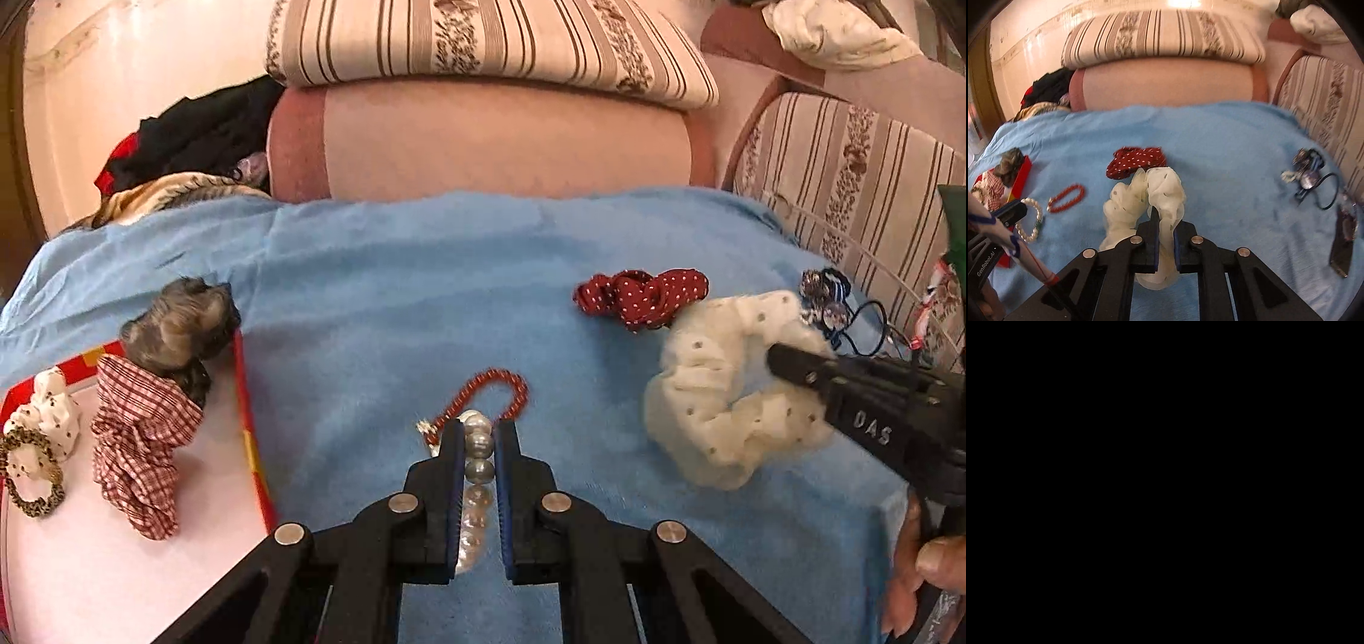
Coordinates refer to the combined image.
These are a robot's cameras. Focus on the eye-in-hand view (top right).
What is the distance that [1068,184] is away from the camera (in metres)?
0.23

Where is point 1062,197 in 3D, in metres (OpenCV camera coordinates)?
(-0.168, 0.046, 0.210)

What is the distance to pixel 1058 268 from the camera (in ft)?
0.42

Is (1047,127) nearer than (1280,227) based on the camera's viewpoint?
No

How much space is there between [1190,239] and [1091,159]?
252 mm

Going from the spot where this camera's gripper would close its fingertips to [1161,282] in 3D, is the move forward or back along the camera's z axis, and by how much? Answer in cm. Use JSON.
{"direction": "back", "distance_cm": 4.0}

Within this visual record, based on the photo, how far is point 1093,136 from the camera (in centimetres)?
32.2

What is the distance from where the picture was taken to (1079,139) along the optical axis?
0.32 m

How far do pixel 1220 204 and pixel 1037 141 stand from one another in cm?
46.5

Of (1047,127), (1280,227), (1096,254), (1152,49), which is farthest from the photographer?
(1047,127)

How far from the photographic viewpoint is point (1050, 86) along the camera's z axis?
0.50m

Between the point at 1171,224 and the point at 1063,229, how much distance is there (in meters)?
0.17

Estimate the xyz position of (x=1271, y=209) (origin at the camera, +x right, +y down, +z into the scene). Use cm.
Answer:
(16.1, 5.7, 17.8)

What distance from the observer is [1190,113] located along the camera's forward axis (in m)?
0.40

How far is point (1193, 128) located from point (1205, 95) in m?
0.22

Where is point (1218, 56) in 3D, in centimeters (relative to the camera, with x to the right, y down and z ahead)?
(18.0, -37.6, 36.8)

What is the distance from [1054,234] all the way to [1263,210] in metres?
0.30

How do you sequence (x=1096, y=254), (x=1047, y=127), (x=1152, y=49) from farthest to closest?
(x=1047, y=127) > (x=1152, y=49) > (x=1096, y=254)

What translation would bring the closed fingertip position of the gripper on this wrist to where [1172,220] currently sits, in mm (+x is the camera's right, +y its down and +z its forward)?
(5, -5, -35)

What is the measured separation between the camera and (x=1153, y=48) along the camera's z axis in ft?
1.14

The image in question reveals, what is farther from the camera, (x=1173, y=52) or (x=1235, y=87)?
(x=1235, y=87)

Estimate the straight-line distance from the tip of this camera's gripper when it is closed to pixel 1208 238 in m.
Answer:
0.08

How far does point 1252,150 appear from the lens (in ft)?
0.90

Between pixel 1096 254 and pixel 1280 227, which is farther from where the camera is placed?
pixel 1280 227

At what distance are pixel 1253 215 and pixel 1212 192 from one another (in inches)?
2.75

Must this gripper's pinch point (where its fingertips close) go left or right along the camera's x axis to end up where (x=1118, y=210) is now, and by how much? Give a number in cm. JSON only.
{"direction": "left", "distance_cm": 4.4}

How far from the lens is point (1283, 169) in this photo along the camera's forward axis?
0.24m
